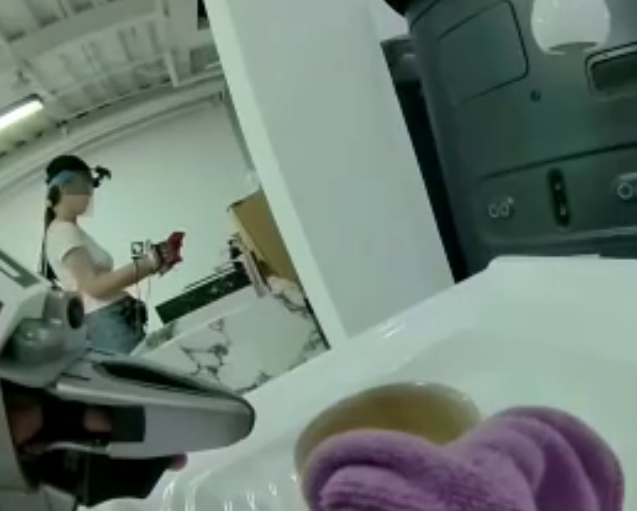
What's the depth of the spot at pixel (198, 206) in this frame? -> 335.5 cm
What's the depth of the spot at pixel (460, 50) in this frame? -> 54.8 cm
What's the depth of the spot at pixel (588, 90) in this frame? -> 39.1 cm
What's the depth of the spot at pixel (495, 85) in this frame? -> 51.3 cm
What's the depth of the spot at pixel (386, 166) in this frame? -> 63.7 cm
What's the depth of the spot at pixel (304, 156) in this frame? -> 60.2 cm
